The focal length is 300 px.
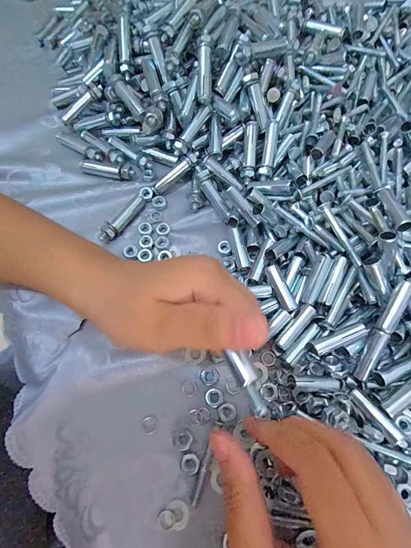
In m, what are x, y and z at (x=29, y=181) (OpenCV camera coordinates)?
(-0.172, -0.090, 0.292)

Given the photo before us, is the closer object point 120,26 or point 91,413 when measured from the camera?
point 91,413

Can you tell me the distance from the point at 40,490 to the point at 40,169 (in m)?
0.275

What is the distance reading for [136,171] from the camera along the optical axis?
0.294 metres

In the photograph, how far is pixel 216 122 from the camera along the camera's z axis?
28.2 centimetres

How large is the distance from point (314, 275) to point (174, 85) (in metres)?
0.212

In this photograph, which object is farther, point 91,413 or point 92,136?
point 92,136

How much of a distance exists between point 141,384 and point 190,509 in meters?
0.089

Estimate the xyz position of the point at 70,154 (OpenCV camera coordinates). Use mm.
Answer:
(-138, -122, 306)

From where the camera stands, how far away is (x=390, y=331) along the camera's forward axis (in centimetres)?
21.1

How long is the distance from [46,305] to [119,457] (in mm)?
131

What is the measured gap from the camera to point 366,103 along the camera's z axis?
12.04 inches

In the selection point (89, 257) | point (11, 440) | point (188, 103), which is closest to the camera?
point (89, 257)

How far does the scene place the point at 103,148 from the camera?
0.968 feet

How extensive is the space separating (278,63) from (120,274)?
24.6 centimetres

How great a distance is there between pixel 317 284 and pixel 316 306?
0.71 inches

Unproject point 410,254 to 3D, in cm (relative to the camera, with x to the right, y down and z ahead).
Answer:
(16.3, -1.6, 23.9)

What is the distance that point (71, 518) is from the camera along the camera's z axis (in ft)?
0.686

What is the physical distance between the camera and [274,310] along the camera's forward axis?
9.27 inches

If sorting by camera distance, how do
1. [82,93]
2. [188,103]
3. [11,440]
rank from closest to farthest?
[11,440] < [188,103] < [82,93]

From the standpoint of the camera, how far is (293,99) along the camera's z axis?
283mm

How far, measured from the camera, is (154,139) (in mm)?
294

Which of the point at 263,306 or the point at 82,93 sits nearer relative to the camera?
the point at 263,306
